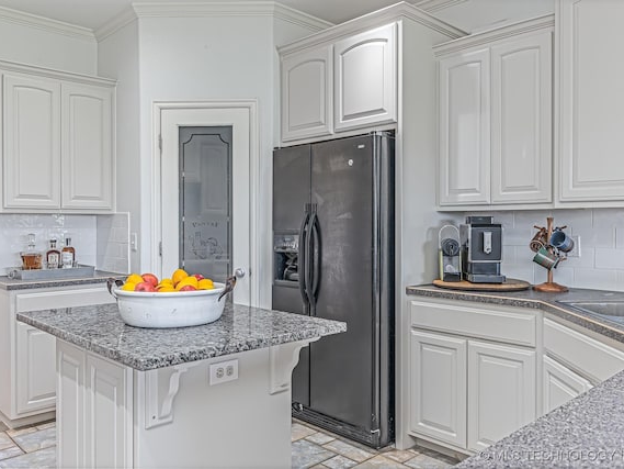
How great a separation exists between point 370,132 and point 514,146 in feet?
2.62

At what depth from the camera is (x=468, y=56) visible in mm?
3126

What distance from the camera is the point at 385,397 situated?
307 centimetres

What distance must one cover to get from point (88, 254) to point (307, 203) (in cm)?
195

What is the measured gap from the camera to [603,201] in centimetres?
258

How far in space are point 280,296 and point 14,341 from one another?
1.63 m

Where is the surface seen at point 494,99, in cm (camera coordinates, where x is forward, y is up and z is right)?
(303, 74, 100)

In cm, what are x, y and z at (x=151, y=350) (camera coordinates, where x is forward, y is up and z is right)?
(160, -33, -45)

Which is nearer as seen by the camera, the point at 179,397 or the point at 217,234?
the point at 179,397

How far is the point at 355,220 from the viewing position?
123 inches

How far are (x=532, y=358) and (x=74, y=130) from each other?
330 cm

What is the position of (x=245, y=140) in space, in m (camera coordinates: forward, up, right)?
(3.78, 0.64, -0.45)

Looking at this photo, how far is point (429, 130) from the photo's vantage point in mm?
3252

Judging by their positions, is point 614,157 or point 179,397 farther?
point 614,157

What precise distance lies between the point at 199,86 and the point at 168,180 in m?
0.67

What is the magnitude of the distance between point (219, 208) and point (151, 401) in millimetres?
2113

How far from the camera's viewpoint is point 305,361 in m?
3.43

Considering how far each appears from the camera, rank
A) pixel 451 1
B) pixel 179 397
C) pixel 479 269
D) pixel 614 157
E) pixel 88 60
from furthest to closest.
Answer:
1. pixel 88 60
2. pixel 451 1
3. pixel 479 269
4. pixel 614 157
5. pixel 179 397

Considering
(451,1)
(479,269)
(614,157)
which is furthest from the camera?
(451,1)

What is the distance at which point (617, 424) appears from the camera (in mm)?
858

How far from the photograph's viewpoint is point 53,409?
3.60 meters

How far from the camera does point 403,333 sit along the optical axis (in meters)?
3.08
